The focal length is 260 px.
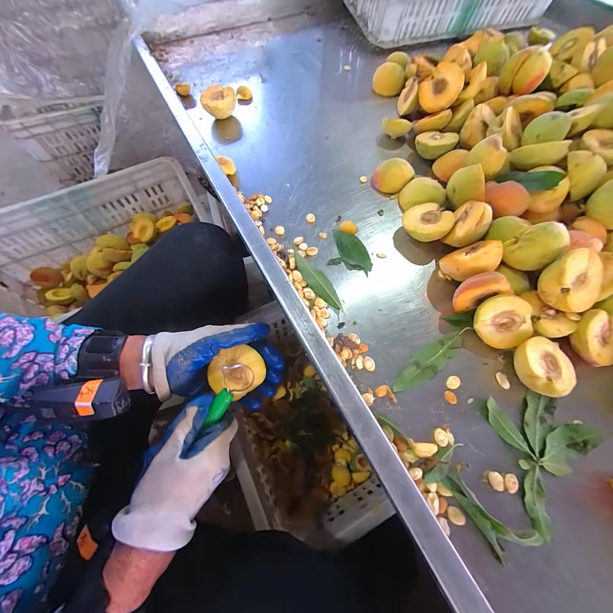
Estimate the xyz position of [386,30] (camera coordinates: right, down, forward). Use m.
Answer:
(0.197, -0.679, 0.643)

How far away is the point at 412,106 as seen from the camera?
0.51 m

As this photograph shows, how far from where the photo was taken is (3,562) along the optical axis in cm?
21.5

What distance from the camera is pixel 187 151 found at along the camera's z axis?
0.79m

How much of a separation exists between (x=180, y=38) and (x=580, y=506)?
113.1cm

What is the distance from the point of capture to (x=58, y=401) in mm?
229

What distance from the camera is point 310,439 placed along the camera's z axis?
19.27 inches

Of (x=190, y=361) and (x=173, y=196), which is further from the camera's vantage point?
(x=173, y=196)

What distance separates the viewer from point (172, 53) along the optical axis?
27.55 inches

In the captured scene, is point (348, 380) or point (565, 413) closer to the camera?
point (348, 380)

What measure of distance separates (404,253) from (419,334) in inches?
4.89

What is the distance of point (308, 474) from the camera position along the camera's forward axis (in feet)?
1.50

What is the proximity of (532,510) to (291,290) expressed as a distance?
1.005ft

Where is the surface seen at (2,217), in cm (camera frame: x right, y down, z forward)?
(-65.6, -19.1, 56.3)

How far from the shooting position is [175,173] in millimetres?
673

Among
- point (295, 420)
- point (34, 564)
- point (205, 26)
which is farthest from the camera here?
point (205, 26)

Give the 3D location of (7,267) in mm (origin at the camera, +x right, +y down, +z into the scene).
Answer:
(-740, -96, 647)

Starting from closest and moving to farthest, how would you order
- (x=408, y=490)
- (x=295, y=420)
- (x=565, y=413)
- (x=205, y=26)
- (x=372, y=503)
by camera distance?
(x=408, y=490), (x=565, y=413), (x=372, y=503), (x=295, y=420), (x=205, y=26)

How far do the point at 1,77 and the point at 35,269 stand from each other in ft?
1.46

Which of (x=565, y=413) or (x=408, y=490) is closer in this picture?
(x=408, y=490)

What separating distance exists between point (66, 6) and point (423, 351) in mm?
1007

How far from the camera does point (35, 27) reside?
0.57 metres

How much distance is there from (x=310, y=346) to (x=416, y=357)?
0.13m
